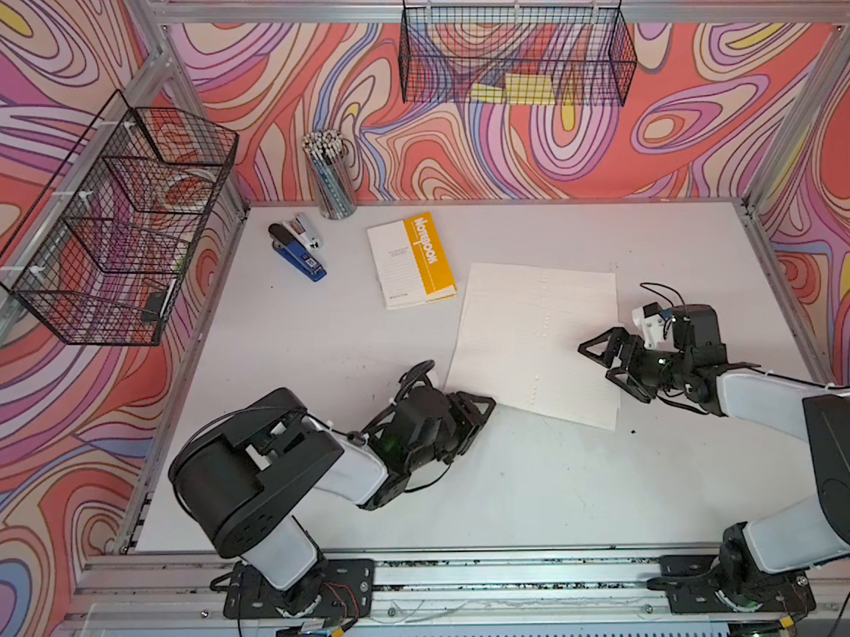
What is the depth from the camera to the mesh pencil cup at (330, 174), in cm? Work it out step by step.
Physical span ≈ 20.0 cm
Opposite edges: (322, 129), (339, 219)
Span in pixels = √((339 - 322)² + (219 - 129)²) = 92 px
Focal length ≈ 540 px
Depth = focal length × physical span / span in pixels = 540 × 20.0 / 92 = 117.4 cm
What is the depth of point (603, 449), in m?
0.88
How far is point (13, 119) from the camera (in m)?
0.65
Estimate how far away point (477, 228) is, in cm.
120.7
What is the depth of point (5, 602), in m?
0.64
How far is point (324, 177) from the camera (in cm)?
110.8
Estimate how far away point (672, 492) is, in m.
0.83
